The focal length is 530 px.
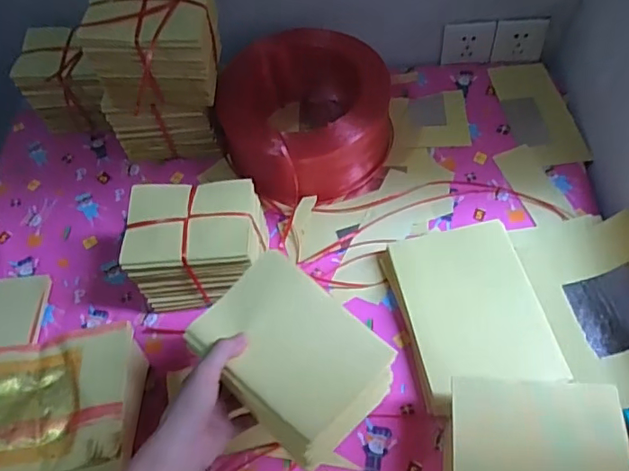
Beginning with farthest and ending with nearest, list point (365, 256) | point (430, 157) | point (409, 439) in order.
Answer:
point (430, 157)
point (365, 256)
point (409, 439)

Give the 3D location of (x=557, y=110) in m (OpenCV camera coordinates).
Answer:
(0.397, -0.205, 0.859)

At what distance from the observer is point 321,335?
19.68 inches

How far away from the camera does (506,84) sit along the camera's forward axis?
89.9 centimetres

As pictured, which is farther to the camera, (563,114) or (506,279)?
(563,114)

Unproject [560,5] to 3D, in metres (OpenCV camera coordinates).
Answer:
(0.393, -0.368, 0.841)

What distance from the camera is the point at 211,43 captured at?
0.728 meters

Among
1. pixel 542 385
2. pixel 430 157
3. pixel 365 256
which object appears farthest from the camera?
pixel 430 157

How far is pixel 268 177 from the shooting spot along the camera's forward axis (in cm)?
83.8

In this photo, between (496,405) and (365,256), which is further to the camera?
(365,256)

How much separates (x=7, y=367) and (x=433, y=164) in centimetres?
64.7

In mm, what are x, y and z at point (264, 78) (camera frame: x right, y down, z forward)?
(-79, -245, 818)

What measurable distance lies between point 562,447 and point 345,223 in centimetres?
40.7

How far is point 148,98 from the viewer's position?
0.755m

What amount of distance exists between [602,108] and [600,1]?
155 mm

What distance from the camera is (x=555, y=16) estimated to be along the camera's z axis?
33.92 inches

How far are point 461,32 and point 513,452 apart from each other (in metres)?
0.674

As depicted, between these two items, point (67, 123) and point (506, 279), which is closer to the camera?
point (506, 279)

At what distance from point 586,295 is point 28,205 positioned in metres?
0.833

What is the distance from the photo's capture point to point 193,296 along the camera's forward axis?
69.8 cm

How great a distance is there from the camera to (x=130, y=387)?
1.945 feet

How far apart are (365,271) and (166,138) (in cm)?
38.3

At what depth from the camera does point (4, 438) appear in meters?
0.571
